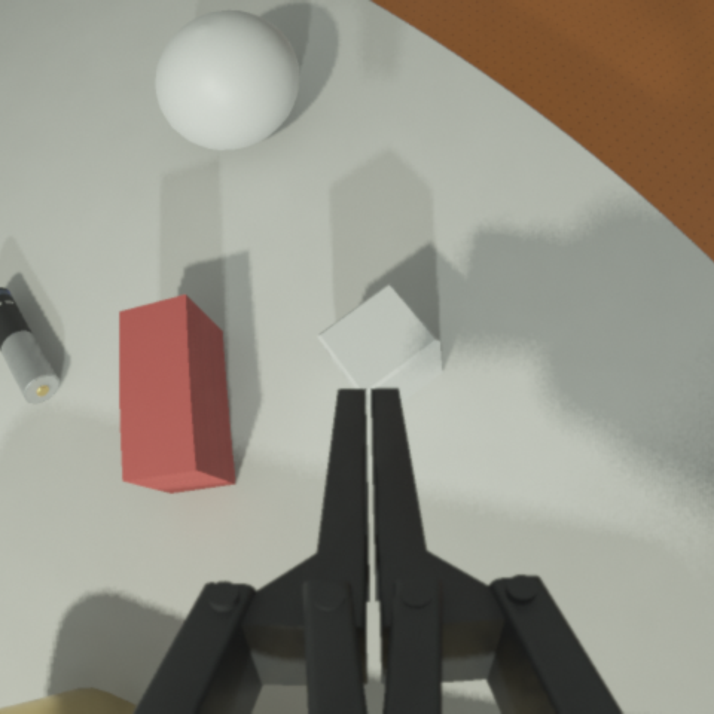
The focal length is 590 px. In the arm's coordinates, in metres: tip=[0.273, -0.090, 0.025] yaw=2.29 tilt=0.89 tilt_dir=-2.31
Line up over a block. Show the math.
Block: at (384, 345)
Going straight down, the gripper lands at: (401, 472)
Offset right in the picture ~ 0.000 m
Offset up in the picture ~ 0.036 m
Picture right, in the arm's axes = (cos(yaw), sin(yaw)) = (cos(2.29), sin(2.29)) = (-0.659, 0.752)
Picture up, in the arm's axes = (-sin(yaw), cos(yaw)) = (-0.752, -0.659)
Move = offset right * picture right + offset up * picture up = 0.000 * (-0.659, 0.752) + 0.036 * (-0.752, -0.659) = (-0.027, -0.024) m
Target = tip + move = (0.273, -0.090) + (-0.027, -0.024) = (0.246, -0.114) m
Distance to move = sqrt((-0.027)**2 + (-0.024)**2) = 0.036 m
Lined up to begin with (within 0.02 m)? 0.036 >= 0.02, so no
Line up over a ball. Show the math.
Ball: at (226, 79)
Going straight down, the gripper lands at: (401, 472)
Offset right in the picture ~ -0.058 m
Offset up in the picture ~ 0.149 m
Picture right, in the arm's axes = (cos(yaw), sin(yaw)) = (cos(2.29), sin(2.29)) = (-0.659, 0.752)
Picture up, in the arm's axes = (-sin(yaw), cos(yaw)) = (-0.752, -0.659)
Move = offset right * picture right + offset up * picture up = -0.058 * (-0.659, 0.752) + 0.149 * (-0.752, -0.659) = (-0.074, -0.142) m
Target = tip + move = (0.273, -0.090) + (-0.074, -0.142) = (0.199, -0.232) m
Distance to move = sqrt((-0.074)**2 + (-0.142)**2) = 0.160 m
Lined up to begin with (within 0.02 m)? 0.160 >= 0.02, so no
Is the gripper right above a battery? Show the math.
Battery: at (18, 345)
Going straight down, the gripper lands at: (401, 472)
Offset right in the picture ~ -0.168 m
Offset up in the picture ~ 0.057 m
Picture right, in the arm's axes = (cos(yaw), sin(yaw)) = (cos(2.29), sin(2.29)) = (-0.659, 0.752)
Picture up, in the arm's axes = (-sin(yaw), cos(yaw)) = (-0.752, -0.659)
Move = offset right * picture right + offset up * picture up = -0.168 * (-0.659, 0.752) + 0.057 * (-0.752, -0.659) = (0.068, -0.164) m
Target = tip + move = (0.273, -0.090) + (0.068, -0.164) = (0.341, -0.254) m
Distance to move = sqrt(0.068**2 + (-0.164)**2) = 0.178 m
Lined up (within 0.02 m)? 0.178 >= 0.02, so no
